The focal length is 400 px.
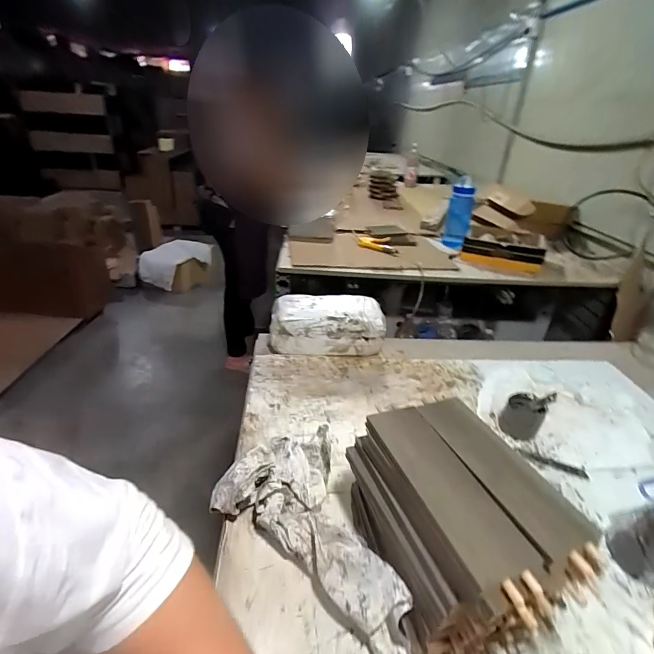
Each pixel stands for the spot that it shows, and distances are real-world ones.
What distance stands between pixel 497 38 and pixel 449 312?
1.394 m

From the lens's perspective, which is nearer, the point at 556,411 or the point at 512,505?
the point at 512,505

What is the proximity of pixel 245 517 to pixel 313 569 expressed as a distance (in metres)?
0.119

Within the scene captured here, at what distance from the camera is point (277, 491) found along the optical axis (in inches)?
19.55

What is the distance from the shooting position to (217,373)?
7.935 feet

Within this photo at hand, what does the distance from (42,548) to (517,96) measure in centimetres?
256.9

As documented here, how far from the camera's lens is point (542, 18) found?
170.4 centimetres

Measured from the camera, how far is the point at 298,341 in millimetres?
873

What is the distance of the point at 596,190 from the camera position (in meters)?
1.477

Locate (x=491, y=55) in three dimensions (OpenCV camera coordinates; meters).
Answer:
(0.867, -1.432, 2.082)

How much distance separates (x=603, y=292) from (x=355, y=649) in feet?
5.794

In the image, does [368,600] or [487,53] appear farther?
[487,53]

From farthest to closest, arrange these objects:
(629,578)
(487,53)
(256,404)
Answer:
(487,53)
(256,404)
(629,578)

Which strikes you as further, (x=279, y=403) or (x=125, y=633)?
(x=279, y=403)

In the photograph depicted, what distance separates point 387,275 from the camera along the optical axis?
5.000 feet

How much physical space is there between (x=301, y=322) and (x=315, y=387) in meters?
0.148

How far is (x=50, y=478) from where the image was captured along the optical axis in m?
0.237

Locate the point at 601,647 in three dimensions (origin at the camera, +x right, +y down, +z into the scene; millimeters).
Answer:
(294, 345, 425)

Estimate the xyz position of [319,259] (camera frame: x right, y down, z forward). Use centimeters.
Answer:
(-3.3, -29.8, 173.4)

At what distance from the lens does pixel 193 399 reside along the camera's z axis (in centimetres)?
227.4

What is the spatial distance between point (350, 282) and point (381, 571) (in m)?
1.289

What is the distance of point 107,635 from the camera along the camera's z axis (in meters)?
0.255

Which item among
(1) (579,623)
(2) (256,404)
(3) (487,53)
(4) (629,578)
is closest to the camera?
(1) (579,623)
